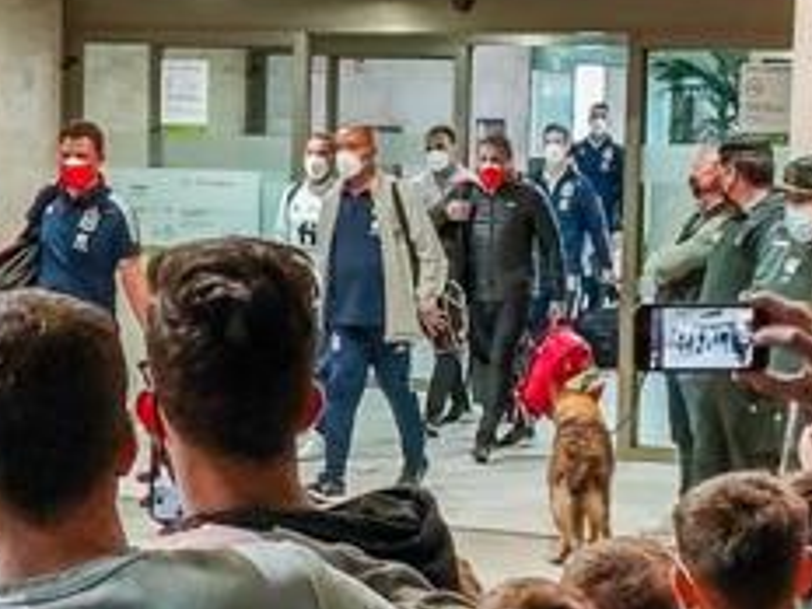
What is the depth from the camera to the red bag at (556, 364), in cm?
725.8
